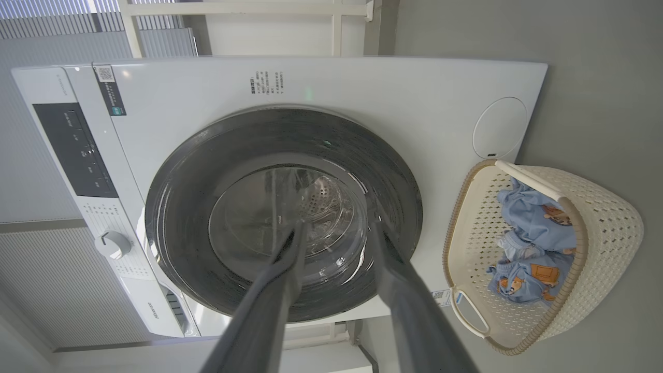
> Which has more distance from the camera: the spot at pixel (605, 140) or the spot at pixel (445, 37)?
the spot at pixel (445, 37)
> Along the viewing direction, how far away is the spot at pixel (73, 359)? Answer in mm.
1632mm
> Estimate the true distance between the spot at pixel (457, 289) and the spot at pixel (147, 30). Answer in mm.
1466mm
> The spot at pixel (461, 296) closer than 400mm to the lens? Answer yes or no.
no
> For this image, determine the depth of the spot at pixel (457, 289). Answer in mm.
488mm
